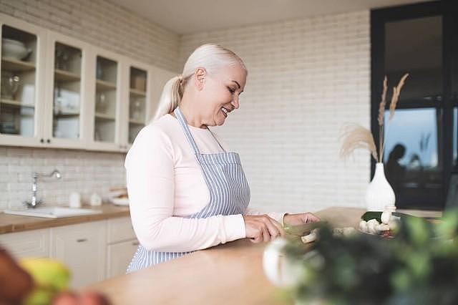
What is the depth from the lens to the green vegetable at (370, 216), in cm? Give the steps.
Edge pixels: (360, 217), (381, 219)
Actual size parallel to the image plane ≈ 9.1 cm
Size in the image = √((381 - 360)² + (219 - 217)²) = 21 px
Focal length ≈ 440 px
Depth = focal length · actual size / size in the image = 440 · 9.1 / 21 = 190.7 cm
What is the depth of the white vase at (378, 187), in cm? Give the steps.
Edge pixels: (380, 162), (380, 211)
Actual size parallel to the image plane ≈ 29.5 cm
Size in the image = 211 - 162 = 49 px
Depth = focal length · actual size / size in the image = 440 · 29.5 / 49 = 264.9 cm
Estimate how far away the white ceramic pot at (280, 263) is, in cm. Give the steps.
Edge pixels: (282, 238), (282, 287)
Actual size parallel to the image plane ≈ 9.5 cm
Size in the image = 287 - 238 = 49 px
Depth = focal length · actual size / size in the image = 440 · 9.5 / 49 = 85.3 cm
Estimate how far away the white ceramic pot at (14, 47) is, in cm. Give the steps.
Edge pixels: (2, 44), (31, 51)
Actual size parallel to the image plane ≈ 22.0 cm
Size in the image = √((31 - 2)² + (51 - 44)²) = 30 px
Depth = focal length · actual size / size in the image = 440 · 22.0 / 30 = 322.7 cm
